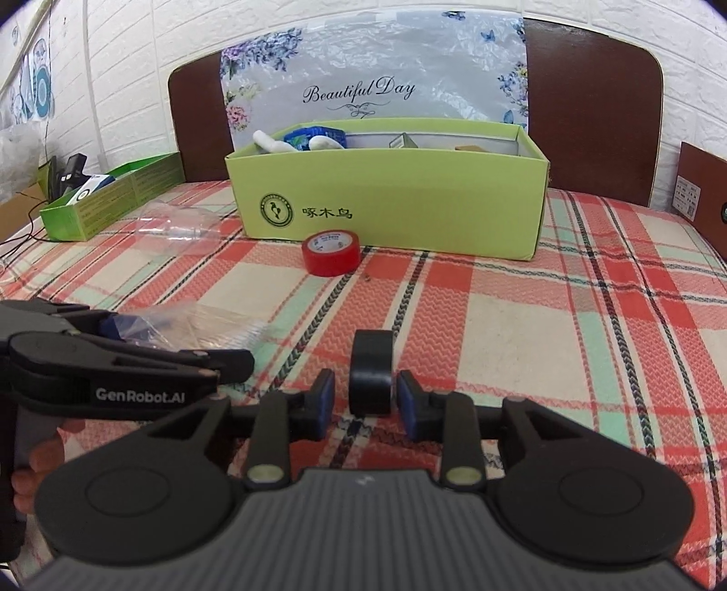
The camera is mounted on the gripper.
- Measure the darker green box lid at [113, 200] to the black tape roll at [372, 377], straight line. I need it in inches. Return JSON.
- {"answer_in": 22.9}
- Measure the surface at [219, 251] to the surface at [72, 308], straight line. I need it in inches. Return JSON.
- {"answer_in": 6.9}
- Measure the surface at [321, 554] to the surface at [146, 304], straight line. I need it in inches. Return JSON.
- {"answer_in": 11.3}
